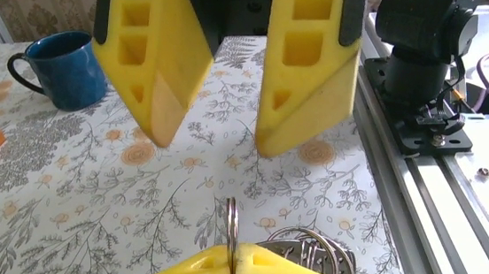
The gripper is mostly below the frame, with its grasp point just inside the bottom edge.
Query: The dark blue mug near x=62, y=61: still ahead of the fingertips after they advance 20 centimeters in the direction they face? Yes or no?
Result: Yes
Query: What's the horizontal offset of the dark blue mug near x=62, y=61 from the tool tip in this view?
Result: 212 millimeters to the left
